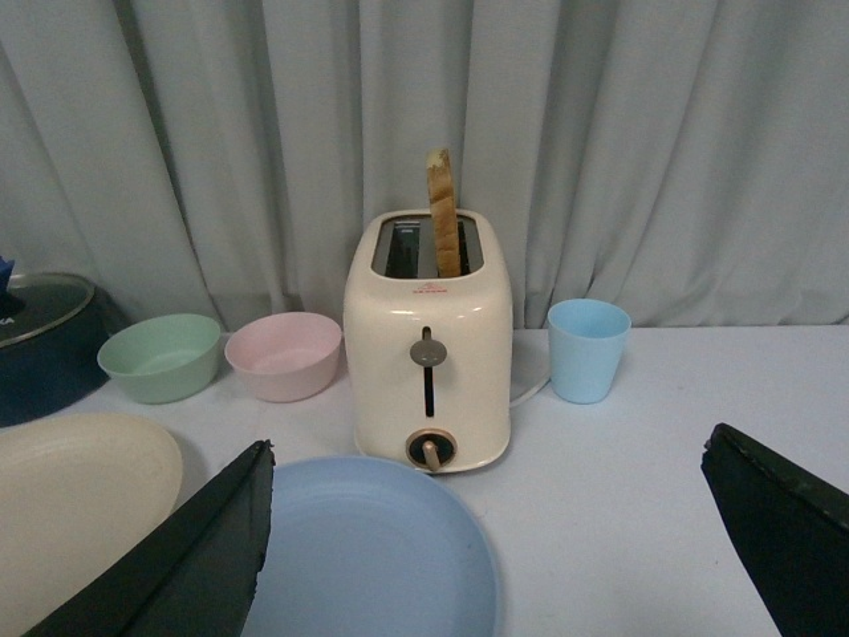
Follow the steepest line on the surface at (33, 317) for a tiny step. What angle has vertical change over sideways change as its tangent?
about 1°
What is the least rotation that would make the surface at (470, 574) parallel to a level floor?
about 30°
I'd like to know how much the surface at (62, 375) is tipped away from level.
about 83°
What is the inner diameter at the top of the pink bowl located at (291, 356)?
about 10.7cm
